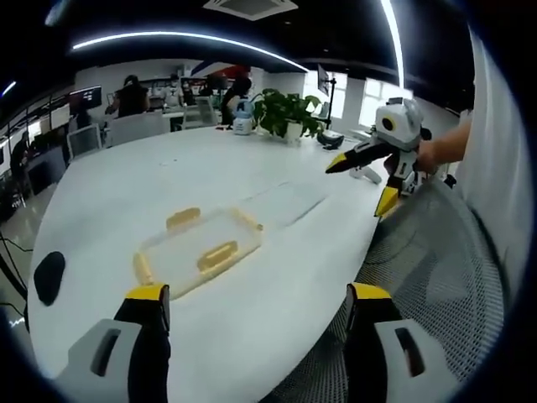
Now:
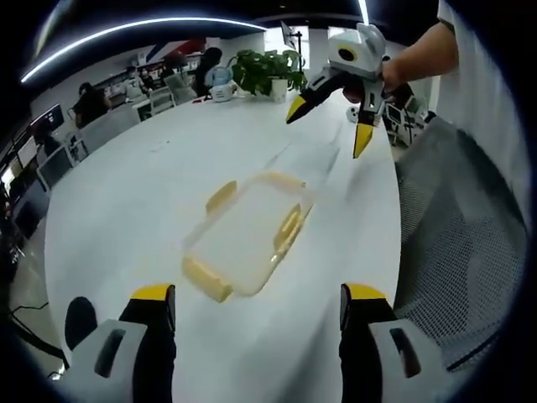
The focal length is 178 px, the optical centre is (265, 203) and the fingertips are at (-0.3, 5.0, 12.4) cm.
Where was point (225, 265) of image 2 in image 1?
[162, 270]
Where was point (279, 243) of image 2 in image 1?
[203, 267]
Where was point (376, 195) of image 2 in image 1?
[335, 251]
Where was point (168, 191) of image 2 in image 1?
[153, 202]
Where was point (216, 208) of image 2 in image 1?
[176, 226]
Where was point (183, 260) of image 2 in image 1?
[135, 255]
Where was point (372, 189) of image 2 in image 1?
[335, 245]
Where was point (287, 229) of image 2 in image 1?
[214, 258]
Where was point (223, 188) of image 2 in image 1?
[184, 211]
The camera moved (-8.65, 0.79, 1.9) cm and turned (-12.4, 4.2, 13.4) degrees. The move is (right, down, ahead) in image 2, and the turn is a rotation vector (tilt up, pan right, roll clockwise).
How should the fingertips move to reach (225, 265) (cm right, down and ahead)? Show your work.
In image 1: (162, 270)
Lens distortion: too large to triangulate
Depth: about 18.4 cm
Right of the camera: about -4.4 cm
Down from the camera: about 6.8 cm
From the fingertips = (right, down, depth) - fingertips = (-4.4, 6.8, 18.4) - (-0.3, 5.0, 12.4) = (-4.1, 1.8, 6.0) cm
Between the fingers? no
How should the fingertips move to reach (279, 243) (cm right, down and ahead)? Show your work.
In image 1: (203, 267)
Lens distortion: small
Without the rotation = (203, 267) rotated by (12.4, -4.2, -13.4) degrees = (204, 241)
Parallax in x = 204 - 279 = -75 px
Pixels from centre = 204 - 265 = -61 px
Depth = (focal length * move right - pixels from centre * move ahead) / parallax = (178 * (-8.65) - (-61) * 1.9) / (-75) = (-1539.7 - (-115.9)) / (-75) = -1423.8 / (-75) = 19.0 cm
Right of the camera = (x - centre x) * depth / focal length = (279 - 265) * 19.0 / 178 = 1.5 cm
Down from the camera = (y - centre y) * depth / focal length = (243 - 203) * 19.0 / 178 = 4.3 cm
From the fingertips = (right, down, depth) - fingertips = (1.5, 4.3, 19.0) - (-0.3, 5.0, 12.4) = (1.8, -0.7, 6.6) cm
Between the fingers? no
